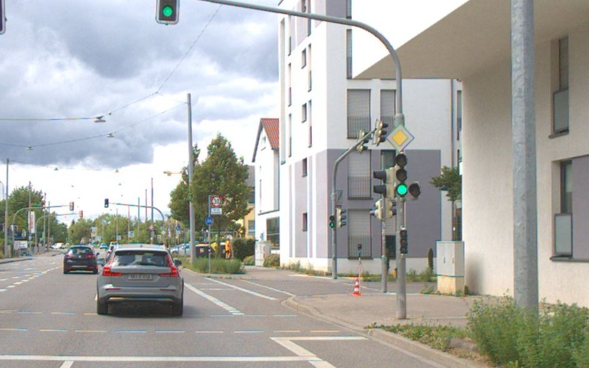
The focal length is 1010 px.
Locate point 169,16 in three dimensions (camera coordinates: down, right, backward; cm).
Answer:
(-311, -243, -1978)

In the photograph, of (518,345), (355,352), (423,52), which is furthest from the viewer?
(423,52)

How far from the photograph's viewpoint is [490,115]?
97.8 feet

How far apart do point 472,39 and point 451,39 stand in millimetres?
508

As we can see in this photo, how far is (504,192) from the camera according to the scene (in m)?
28.8

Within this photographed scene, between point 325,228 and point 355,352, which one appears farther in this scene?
point 325,228

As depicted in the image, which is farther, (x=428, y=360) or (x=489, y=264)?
(x=489, y=264)

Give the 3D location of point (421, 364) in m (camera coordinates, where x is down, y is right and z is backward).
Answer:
(2.27, 1.66, -13.47)

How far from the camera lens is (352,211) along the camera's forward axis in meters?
51.3

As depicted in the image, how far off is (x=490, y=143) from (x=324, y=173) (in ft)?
73.1

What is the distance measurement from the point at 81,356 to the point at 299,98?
44624 millimetres

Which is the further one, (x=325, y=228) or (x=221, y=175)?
(x=221, y=175)

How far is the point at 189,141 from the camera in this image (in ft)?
222

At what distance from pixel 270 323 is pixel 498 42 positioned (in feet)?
32.9

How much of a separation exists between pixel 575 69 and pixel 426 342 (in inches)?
462

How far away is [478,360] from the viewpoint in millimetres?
12779

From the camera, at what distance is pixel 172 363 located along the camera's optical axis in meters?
13.2

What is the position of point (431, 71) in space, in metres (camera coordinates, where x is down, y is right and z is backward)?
(-3.11, 3.96, -30.25)

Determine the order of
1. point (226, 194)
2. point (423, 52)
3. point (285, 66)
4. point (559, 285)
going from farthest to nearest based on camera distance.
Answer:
1. point (285, 66)
2. point (226, 194)
3. point (423, 52)
4. point (559, 285)

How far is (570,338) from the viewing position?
35.1 feet

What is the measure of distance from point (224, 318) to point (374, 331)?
5.08 meters

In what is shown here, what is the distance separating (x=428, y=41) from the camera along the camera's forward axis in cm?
2565

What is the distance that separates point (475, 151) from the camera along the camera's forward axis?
30896 millimetres
